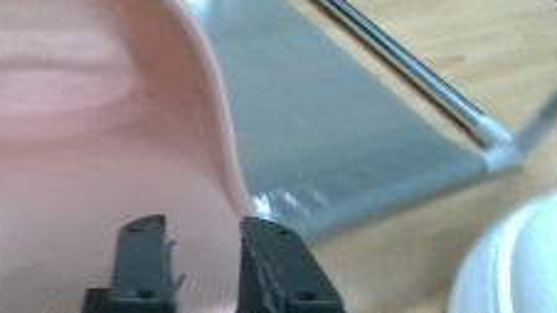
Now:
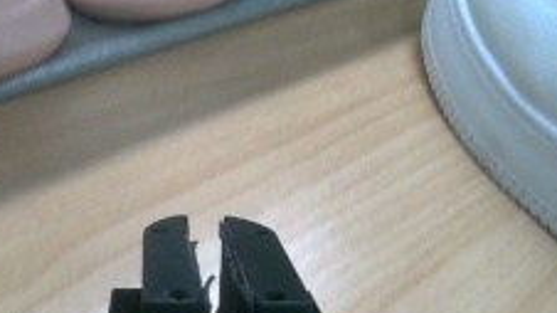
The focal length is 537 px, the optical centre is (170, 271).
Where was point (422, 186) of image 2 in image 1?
out of view
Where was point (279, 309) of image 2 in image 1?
on the gripper
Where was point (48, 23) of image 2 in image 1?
out of view
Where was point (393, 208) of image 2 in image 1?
out of view
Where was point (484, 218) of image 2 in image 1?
out of view
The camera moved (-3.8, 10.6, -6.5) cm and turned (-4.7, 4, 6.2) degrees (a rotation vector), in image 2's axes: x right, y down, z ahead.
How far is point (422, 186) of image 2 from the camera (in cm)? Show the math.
Match in image 1: out of view, so can't triangulate
Depth by eye: about 21.4 cm
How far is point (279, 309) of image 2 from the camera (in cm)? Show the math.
Match in image 1: it moves with the camera, so can't triangulate
Depth by eye: about 7.8 cm
